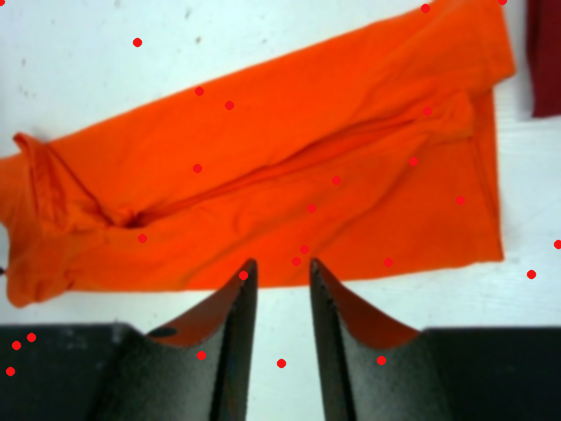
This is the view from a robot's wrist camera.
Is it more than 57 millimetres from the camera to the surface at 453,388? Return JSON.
{"value": false}
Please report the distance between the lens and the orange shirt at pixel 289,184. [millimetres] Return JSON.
{"value_mm": 320}
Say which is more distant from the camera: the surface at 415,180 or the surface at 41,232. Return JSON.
{"value": "surface at 41,232"}
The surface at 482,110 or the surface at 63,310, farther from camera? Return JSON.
{"value": "surface at 63,310"}
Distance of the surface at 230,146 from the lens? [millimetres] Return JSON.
{"value_mm": 328}
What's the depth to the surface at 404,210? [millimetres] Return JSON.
{"value_mm": 287}
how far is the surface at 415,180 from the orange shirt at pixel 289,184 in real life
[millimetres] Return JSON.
{"value_mm": 110}
